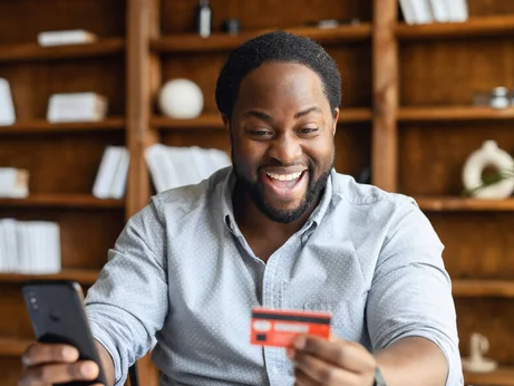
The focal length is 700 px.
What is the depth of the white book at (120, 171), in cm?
316.8
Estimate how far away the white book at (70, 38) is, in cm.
327.9
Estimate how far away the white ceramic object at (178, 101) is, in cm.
311.7
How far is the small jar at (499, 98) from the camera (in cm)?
275.0
